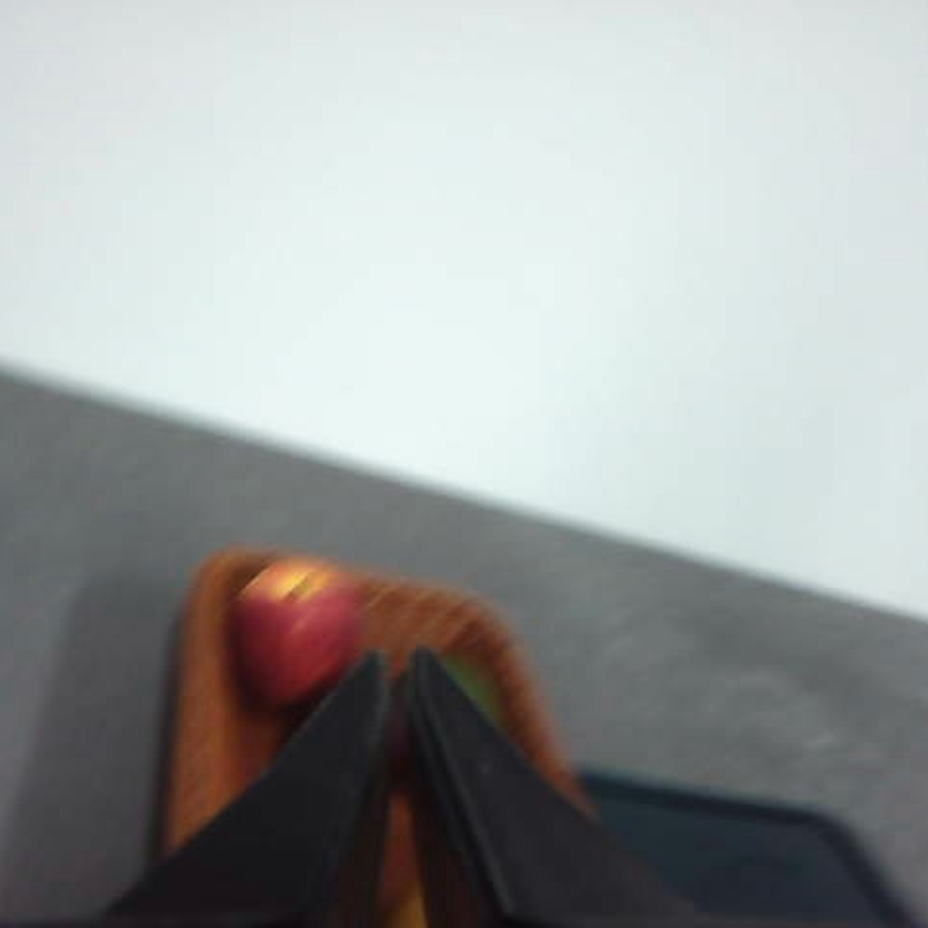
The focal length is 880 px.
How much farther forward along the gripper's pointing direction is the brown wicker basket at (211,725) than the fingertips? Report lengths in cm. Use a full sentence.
Along where the gripper points, the separation between its tips and the brown wicker basket at (211,725) is 21.9 cm.

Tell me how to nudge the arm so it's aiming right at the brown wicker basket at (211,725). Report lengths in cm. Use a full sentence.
The planar move that aligns the end effector with the brown wicker basket at (211,725) is 8.4 cm left and 17.3 cm down.

